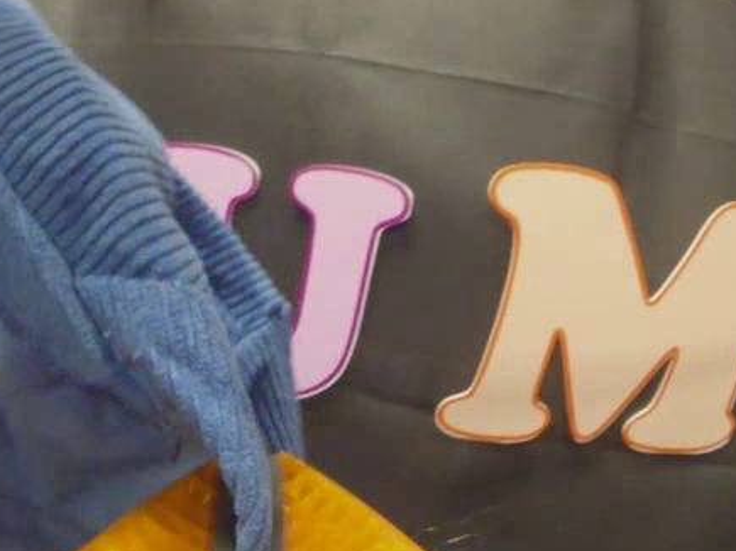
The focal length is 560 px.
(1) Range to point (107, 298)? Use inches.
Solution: 3.9 inches
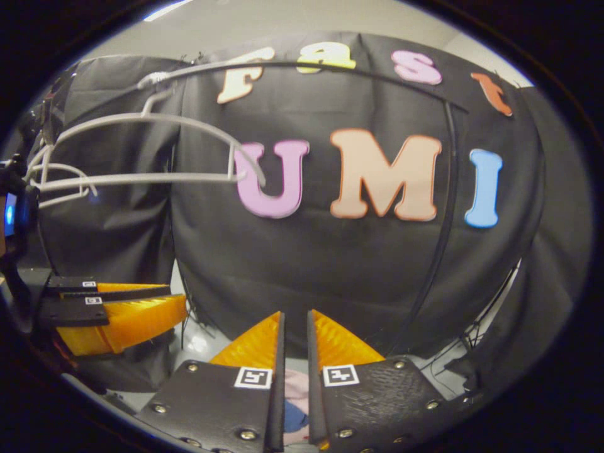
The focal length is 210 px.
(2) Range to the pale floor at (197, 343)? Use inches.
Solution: 36.2 inches
